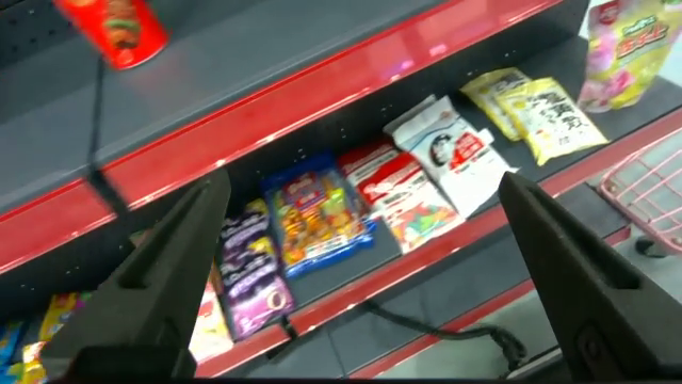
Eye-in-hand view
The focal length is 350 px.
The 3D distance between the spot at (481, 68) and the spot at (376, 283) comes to 534 millimeters.
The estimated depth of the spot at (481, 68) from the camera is 785 millimeters.
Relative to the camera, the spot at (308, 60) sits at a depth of 281 millimeters.
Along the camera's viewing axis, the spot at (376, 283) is 620 millimeters out.
